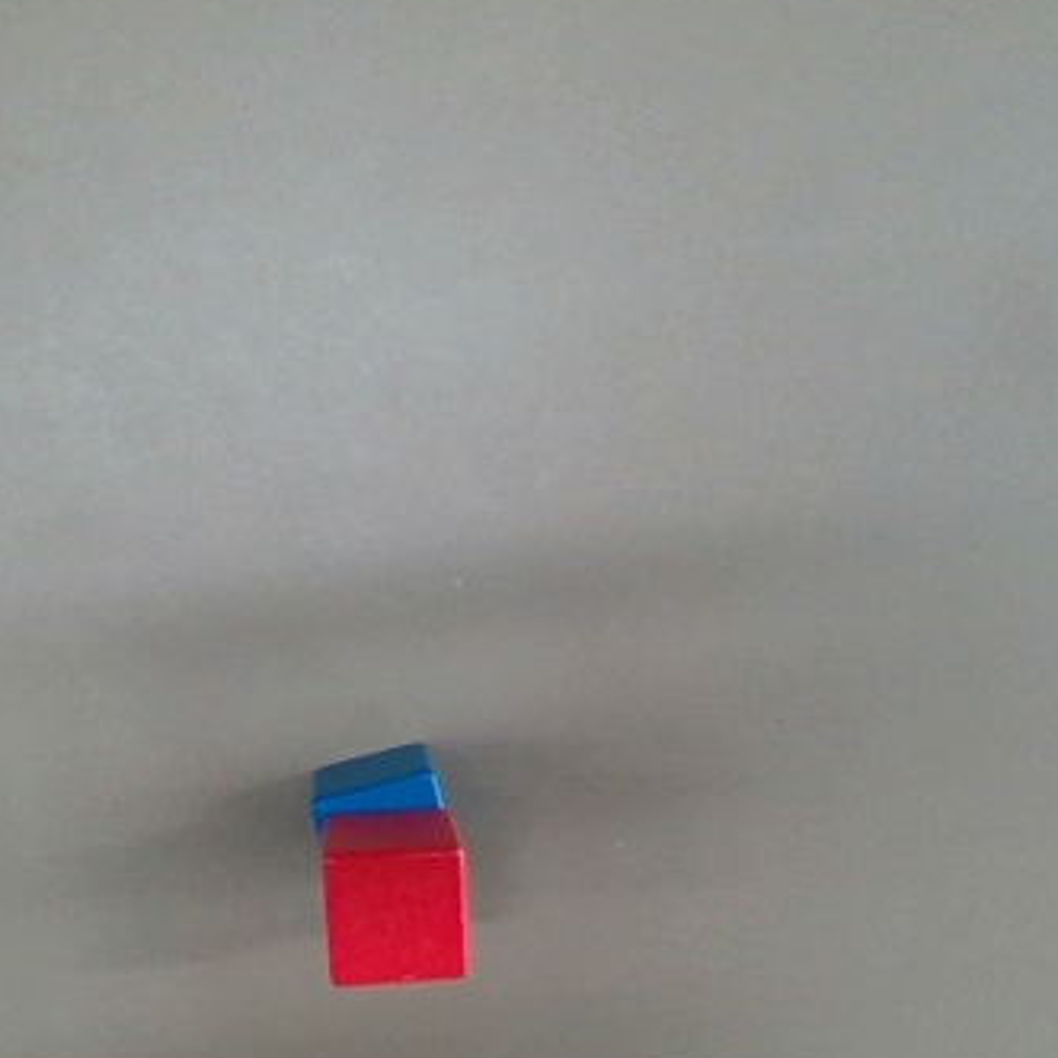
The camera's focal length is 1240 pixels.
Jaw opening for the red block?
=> Approximately 0.049 m
